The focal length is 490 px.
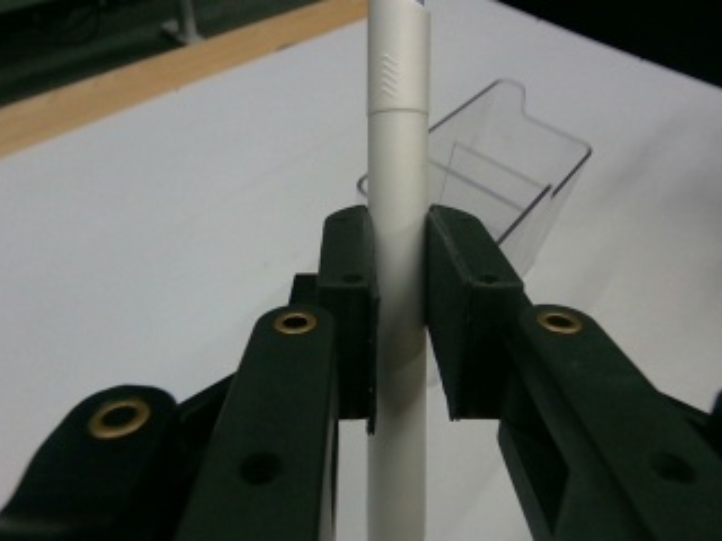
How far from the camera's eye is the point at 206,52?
0.51m

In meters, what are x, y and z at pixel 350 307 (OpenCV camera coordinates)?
(-0.002, 0.006, 0.079)

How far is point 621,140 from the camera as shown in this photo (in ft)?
1.37

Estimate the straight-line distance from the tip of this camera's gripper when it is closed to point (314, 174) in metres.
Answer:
0.27

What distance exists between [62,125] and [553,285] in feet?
1.34

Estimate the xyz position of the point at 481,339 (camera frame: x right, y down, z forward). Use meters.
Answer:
(0.020, 0.011, 0.080)

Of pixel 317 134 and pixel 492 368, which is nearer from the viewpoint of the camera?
pixel 492 368

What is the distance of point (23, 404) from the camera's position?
0.788 ft

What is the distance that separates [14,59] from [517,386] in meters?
2.19

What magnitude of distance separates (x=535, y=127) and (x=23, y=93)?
1841 millimetres

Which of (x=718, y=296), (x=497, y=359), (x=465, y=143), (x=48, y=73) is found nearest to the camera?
(x=497, y=359)

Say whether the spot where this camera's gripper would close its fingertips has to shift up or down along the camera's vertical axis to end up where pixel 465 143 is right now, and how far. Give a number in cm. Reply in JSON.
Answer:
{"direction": "up", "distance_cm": 6.5}

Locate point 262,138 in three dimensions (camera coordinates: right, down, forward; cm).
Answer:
(-7.7, -10.4, 38.8)

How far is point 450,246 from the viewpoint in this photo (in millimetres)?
89

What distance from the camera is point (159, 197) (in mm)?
339

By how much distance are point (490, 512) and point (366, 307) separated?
0.600ft

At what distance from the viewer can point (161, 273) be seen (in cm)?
29.7

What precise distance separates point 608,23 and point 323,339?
2.768 feet

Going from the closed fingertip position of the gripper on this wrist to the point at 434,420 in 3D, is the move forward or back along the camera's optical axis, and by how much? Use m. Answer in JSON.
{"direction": "forward", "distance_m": 0.139}

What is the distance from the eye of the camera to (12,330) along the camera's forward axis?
267 millimetres

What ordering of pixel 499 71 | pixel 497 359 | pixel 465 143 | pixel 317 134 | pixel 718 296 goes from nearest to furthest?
pixel 497 359 → pixel 465 143 → pixel 718 296 → pixel 317 134 → pixel 499 71

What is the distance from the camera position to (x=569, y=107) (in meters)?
0.45

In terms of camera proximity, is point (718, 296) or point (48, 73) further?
point (48, 73)

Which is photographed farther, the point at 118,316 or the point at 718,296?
the point at 718,296

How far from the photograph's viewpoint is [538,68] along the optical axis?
1.611ft

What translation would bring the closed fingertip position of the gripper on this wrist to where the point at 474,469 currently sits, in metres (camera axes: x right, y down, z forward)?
(0.049, 0.099, 0.123)

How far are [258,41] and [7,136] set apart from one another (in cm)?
26.0
